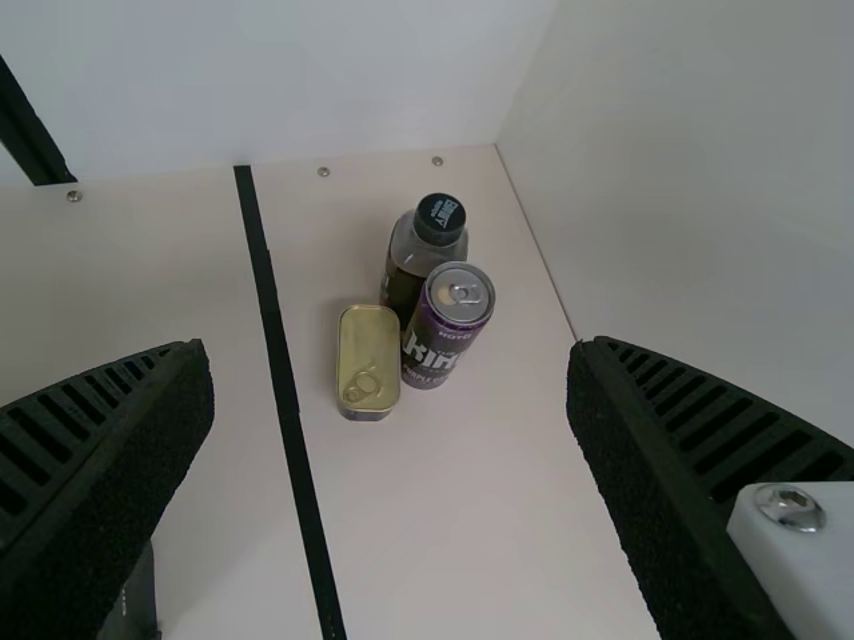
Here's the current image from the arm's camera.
[request] If a grasp were aimed at the exact centre of this view, on which side of the black strip would the gripper close, right or left?
[reply] right
[request] If someone blew on the black strip from the side facing away from the middle of the photo, which way would it drift in the image, right or left?
[reply] right
